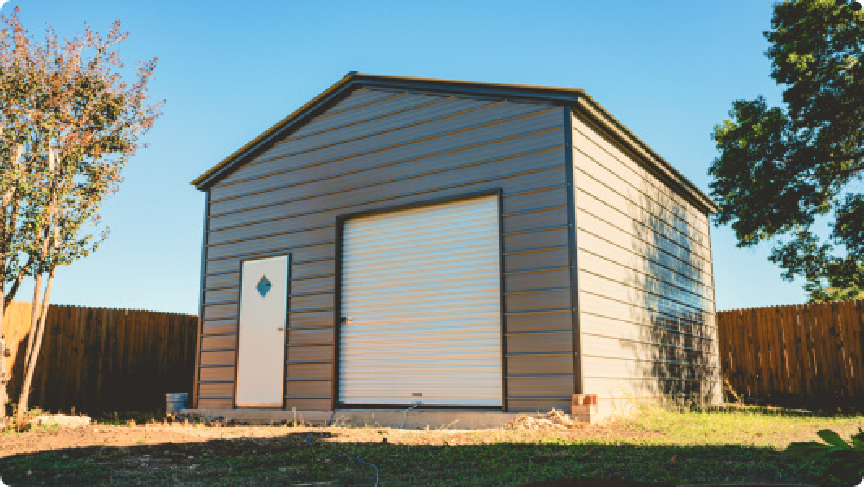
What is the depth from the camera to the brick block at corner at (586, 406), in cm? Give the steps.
Edges: (571, 405), (597, 405)
Physical size across the view ≈ 29.1 cm
Size in the image = 597 − 571 = 26 px
Focal length ≈ 640 px
Depth = focal length × physical size ÷ size in the image = 640 × 29.1 ÷ 26 = 716.3 cm
